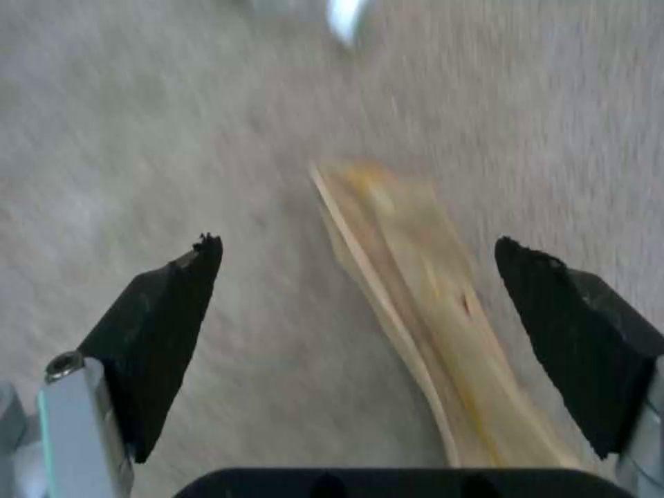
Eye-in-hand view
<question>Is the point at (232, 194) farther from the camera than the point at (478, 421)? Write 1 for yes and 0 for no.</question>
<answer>1</answer>
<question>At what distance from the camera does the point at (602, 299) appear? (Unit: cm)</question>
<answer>8 cm</answer>
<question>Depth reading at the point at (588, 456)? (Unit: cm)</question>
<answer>20 cm</answer>
